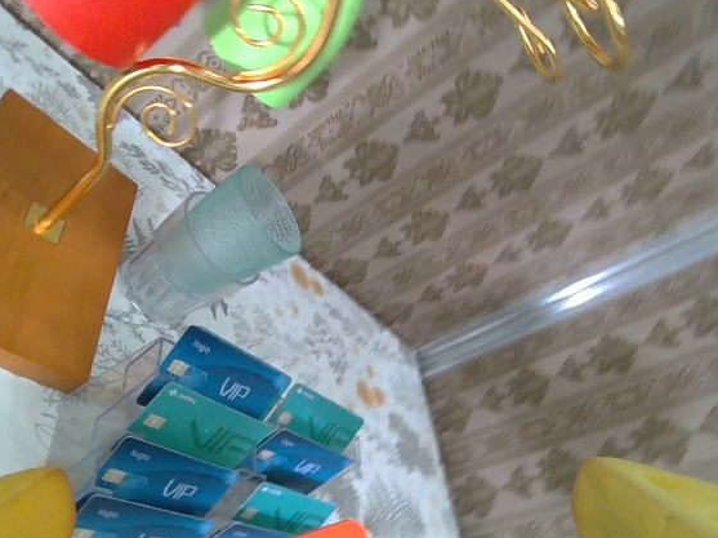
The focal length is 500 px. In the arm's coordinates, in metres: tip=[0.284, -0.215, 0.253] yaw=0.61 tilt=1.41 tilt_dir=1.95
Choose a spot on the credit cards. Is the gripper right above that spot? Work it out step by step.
Credit cards: pixel (205, 445)
Where the gripper would land: below the picture
Error right in the picture: about 0.103 m
Error up in the picture: about 0.125 m
Picture right, in the arm's axes = (cos(yaw), sin(yaw)) = (cos(0.61), sin(0.61)) = (0.820, 0.573)
Picture up, in the arm's axes = (-sin(yaw), cos(yaw)) = (-0.573, 0.820)
Move = error right * picture right + error up * picture up = 0.103 * (0.820, 0.573) + 0.125 * (-0.573, 0.820) = (0.013, 0.162) m
Goal = tip + move = (0.284, -0.215) + (0.013, 0.162) = (0.297, -0.053) m
Distance to move = sqrt(0.013^2 + 0.162^2) = 0.163 m
Lined up (within 0.02 m)? 0.163 >= 0.02, so no
